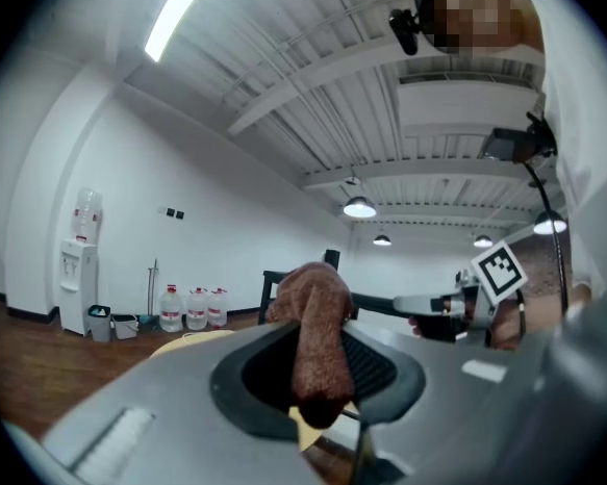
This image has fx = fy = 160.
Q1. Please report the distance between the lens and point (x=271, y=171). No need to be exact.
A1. 252 centimetres

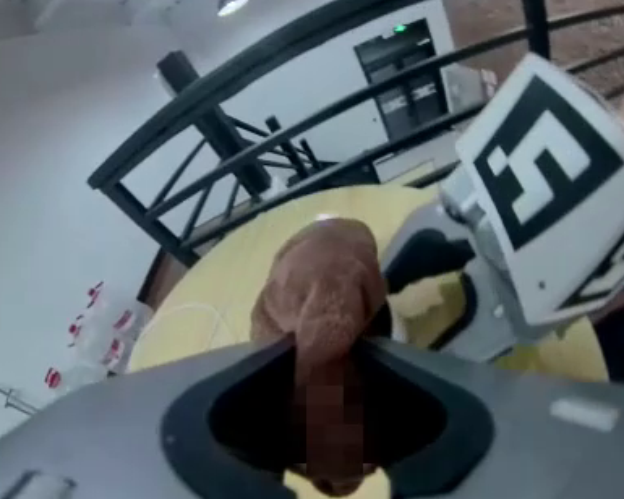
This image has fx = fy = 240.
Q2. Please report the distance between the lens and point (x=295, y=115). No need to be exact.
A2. 464 centimetres

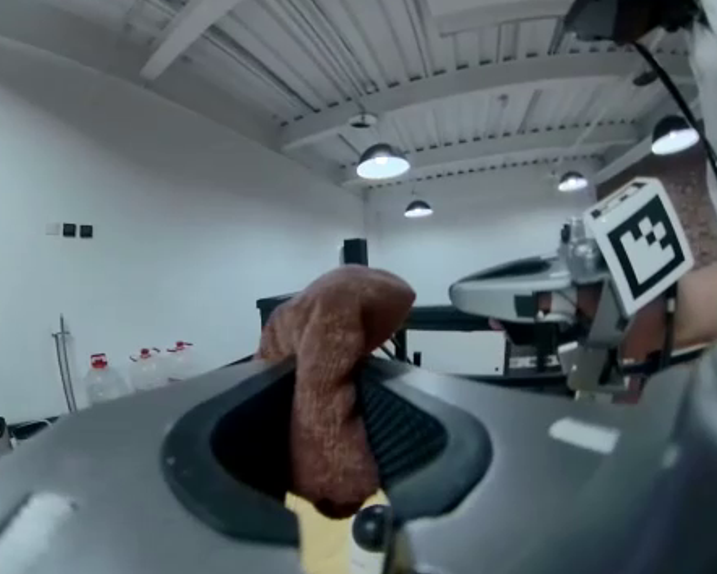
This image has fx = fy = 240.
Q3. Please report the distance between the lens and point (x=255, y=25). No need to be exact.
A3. 103 centimetres

